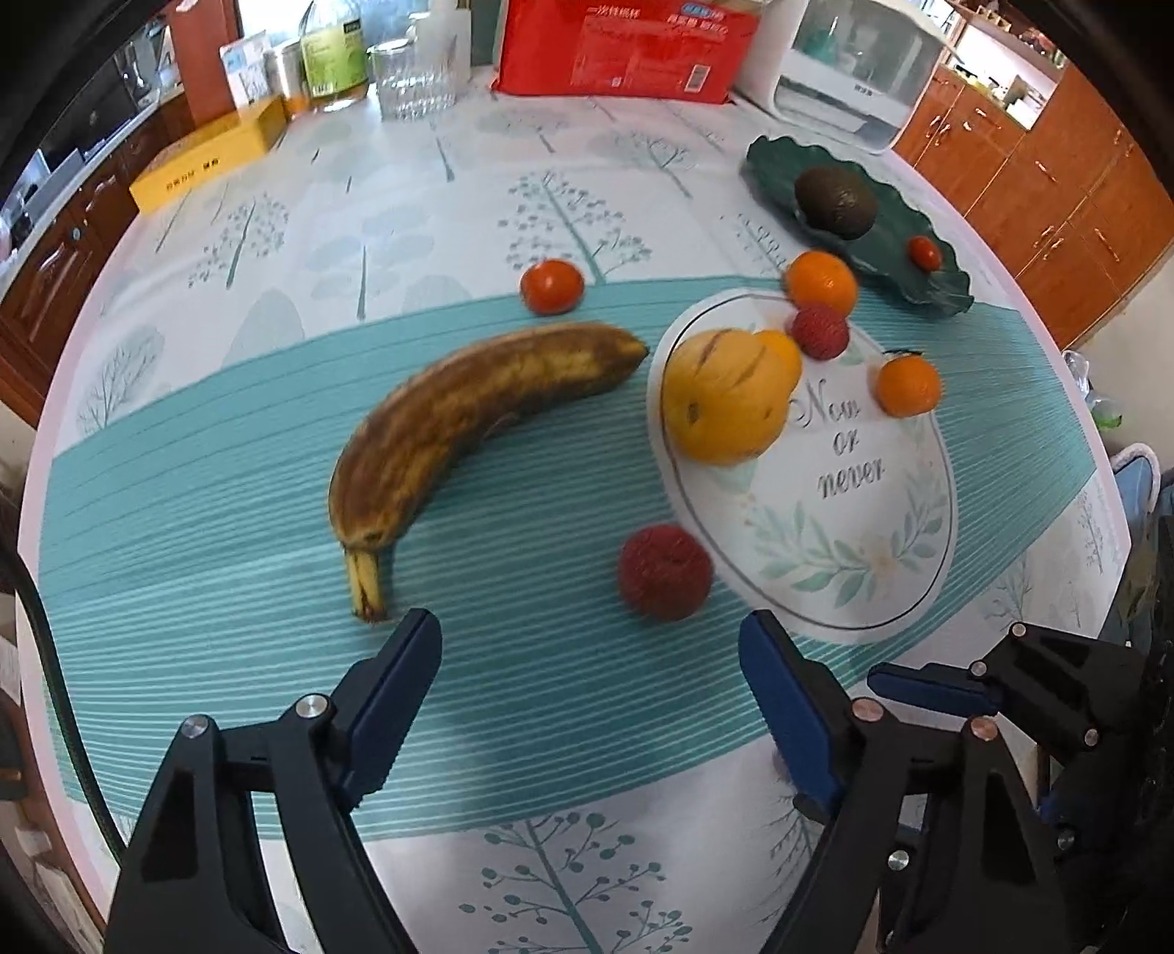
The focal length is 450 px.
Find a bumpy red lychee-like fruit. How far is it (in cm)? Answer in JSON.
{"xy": [665, 573], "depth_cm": 14.5}
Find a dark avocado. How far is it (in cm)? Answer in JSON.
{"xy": [837, 202], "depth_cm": 23.5}
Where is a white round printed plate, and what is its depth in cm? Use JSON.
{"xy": [866, 558], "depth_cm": 18.6}
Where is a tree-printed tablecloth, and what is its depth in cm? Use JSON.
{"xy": [412, 191], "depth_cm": 24.3}
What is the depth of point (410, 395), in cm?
14.8
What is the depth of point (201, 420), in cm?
16.8
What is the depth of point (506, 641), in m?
0.16
